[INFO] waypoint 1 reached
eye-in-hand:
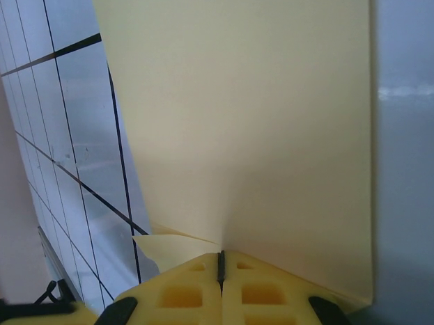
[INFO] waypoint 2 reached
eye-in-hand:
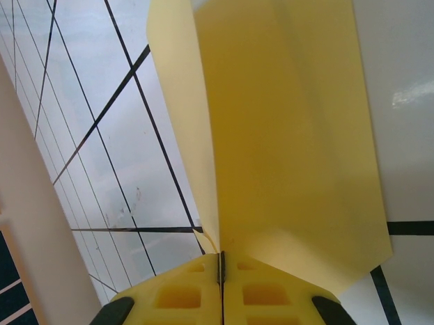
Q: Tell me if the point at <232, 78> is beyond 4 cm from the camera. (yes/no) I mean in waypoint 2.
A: Yes.
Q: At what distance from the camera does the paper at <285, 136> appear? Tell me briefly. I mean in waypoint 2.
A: Approximately 9.3 cm.
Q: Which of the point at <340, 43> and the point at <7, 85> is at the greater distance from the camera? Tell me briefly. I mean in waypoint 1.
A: the point at <7, 85>
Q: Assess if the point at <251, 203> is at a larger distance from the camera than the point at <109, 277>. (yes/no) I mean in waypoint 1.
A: No.
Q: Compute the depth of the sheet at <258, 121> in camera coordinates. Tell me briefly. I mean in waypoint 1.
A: Around 7.0 cm.
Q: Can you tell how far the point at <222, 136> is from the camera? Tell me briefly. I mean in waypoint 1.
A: Looks like 8.1 cm.
